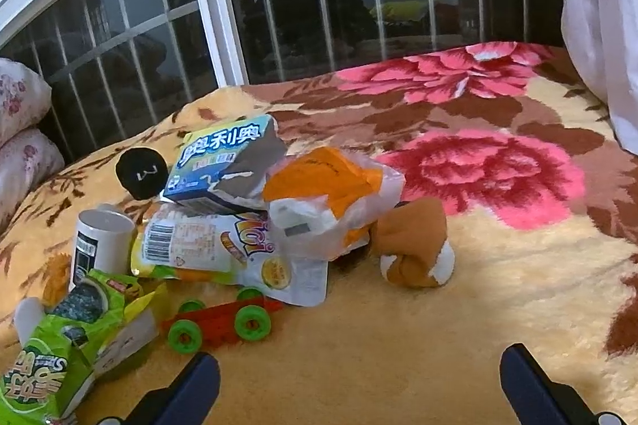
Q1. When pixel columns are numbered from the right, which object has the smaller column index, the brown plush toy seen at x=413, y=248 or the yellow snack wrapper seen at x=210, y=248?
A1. the brown plush toy

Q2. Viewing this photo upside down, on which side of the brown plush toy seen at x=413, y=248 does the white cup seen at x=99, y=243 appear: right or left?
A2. right

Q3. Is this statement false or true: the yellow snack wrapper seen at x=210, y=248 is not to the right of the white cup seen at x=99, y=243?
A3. false

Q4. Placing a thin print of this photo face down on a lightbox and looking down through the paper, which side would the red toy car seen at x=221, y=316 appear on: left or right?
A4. right

